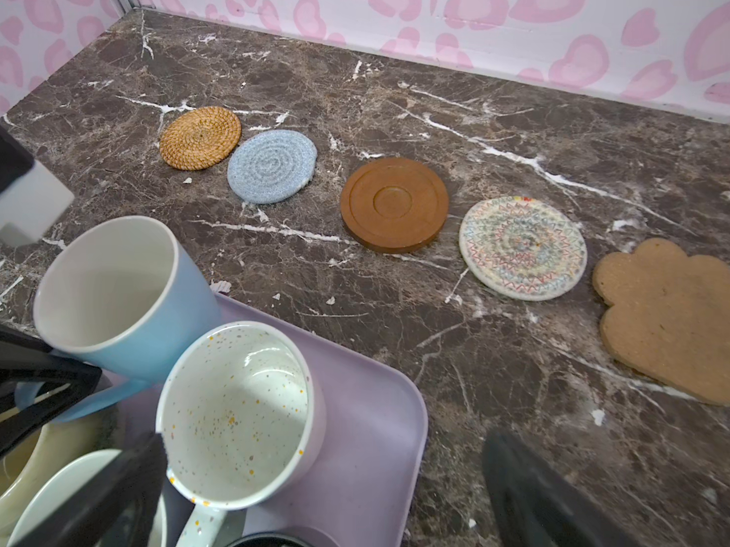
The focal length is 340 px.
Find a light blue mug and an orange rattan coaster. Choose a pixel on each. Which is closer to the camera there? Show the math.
Light blue mug: pixel (136, 295), depth: about 24.7 cm
Orange rattan coaster: pixel (200, 138), depth: about 43.0 cm
Comparison: 24.7 < 43.0
Closer to the camera: light blue mug
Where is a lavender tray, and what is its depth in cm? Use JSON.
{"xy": [368, 424], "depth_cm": 25.7}
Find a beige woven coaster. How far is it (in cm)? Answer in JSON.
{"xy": [522, 247], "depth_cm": 30.8}
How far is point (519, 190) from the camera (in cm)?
34.5
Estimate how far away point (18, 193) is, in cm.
12.8
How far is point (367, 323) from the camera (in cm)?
29.8
